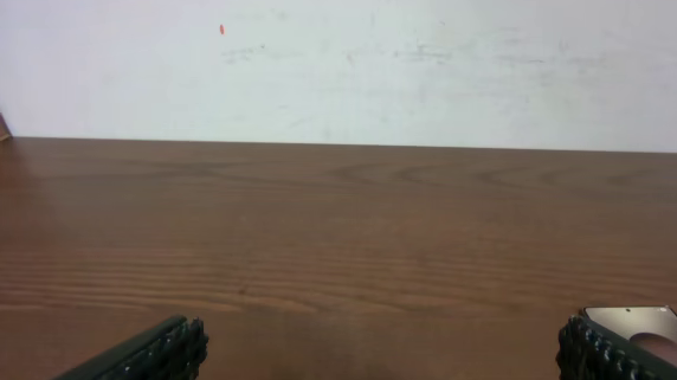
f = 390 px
fingertip-to-phone distance:
31 cm
